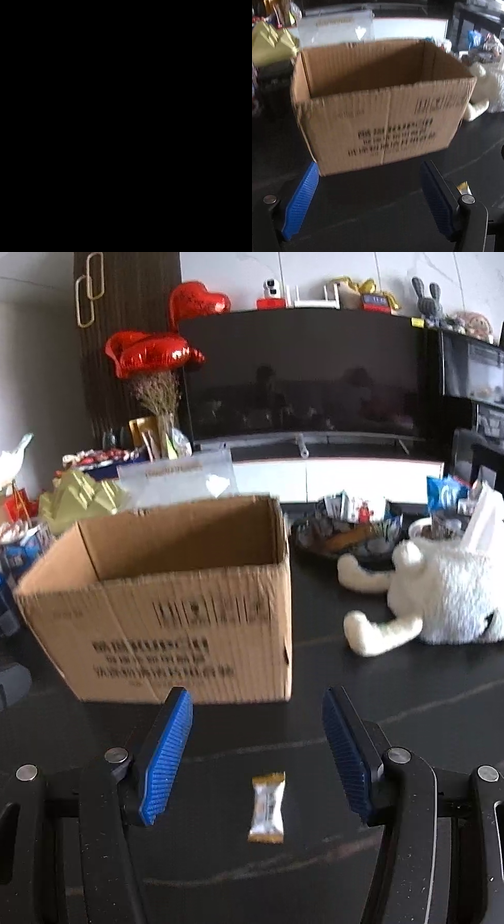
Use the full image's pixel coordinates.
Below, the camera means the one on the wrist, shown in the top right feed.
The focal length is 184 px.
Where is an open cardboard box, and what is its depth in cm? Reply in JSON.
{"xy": [386, 119], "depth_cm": 22.0}
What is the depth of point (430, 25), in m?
1.335
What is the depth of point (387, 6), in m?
1.462
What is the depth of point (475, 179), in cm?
26.2
